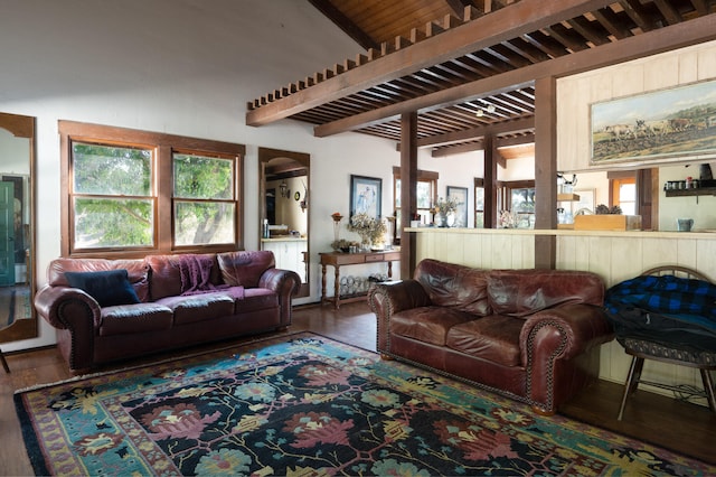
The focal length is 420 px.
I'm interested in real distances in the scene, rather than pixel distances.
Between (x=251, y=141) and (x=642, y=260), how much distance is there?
4694 millimetres

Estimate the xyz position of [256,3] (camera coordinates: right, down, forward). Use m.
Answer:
(-1.41, -3.26, 5.91)

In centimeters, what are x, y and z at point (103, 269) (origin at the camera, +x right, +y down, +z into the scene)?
(-261, 32, 436)

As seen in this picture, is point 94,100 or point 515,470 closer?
point 515,470

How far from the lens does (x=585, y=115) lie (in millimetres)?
3650

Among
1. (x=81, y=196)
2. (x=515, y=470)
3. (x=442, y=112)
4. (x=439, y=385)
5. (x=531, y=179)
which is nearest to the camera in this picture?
(x=515, y=470)

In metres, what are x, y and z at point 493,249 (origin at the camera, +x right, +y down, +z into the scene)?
(1.38, 0.11, 4.32)

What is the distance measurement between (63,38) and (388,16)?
4369mm

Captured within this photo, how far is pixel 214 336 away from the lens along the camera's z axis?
4371mm

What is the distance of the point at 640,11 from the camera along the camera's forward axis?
10.2ft

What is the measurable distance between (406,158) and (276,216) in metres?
4.32

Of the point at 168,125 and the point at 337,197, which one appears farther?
the point at 337,197

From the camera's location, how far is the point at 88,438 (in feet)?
8.20

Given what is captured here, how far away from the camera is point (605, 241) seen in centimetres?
351

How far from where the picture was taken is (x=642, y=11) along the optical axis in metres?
3.13

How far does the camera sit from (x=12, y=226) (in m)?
4.18

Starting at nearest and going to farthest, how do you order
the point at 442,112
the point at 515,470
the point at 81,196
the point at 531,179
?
the point at 515,470
the point at 81,196
the point at 442,112
the point at 531,179

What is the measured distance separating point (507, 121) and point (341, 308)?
12.6 feet

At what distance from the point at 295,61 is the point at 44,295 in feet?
14.6

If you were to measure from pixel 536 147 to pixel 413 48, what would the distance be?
1428mm

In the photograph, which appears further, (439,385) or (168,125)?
(168,125)

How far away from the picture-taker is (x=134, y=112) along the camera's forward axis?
4.80 m

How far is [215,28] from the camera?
5473 millimetres
